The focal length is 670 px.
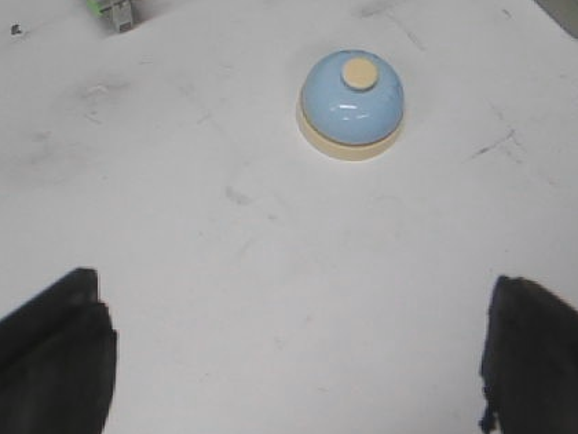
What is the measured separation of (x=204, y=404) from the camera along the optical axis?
330mm

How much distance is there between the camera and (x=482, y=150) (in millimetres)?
393

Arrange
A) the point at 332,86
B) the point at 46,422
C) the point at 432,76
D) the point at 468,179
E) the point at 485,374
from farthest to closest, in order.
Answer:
1. the point at 432,76
2. the point at 468,179
3. the point at 332,86
4. the point at 485,374
5. the point at 46,422

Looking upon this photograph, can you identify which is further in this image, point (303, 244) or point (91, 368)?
point (303, 244)

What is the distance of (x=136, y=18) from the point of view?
41.9cm

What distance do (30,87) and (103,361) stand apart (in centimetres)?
32.6

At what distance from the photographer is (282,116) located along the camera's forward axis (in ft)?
1.301

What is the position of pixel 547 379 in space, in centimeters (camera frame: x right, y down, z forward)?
(3.6, 2.2, 9.5)

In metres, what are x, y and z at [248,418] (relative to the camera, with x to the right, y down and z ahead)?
(-0.019, 0.094, 0.328)

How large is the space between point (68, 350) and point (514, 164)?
1.112 feet

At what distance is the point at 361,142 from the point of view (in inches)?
14.68

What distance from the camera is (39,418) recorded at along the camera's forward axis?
91mm

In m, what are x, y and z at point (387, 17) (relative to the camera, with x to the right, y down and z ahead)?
(0.064, -0.130, 0.430)

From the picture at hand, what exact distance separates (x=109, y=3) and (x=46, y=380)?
1.094 ft

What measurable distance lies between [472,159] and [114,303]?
0.214m

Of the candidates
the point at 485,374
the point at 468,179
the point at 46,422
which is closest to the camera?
the point at 46,422

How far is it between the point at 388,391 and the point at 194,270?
0.115 m

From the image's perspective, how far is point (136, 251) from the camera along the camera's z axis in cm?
35.9

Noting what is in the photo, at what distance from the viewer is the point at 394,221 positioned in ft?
1.222

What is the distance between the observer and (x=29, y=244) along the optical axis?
1.173 feet

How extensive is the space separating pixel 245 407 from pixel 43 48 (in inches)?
9.50

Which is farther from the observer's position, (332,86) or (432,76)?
(432,76)
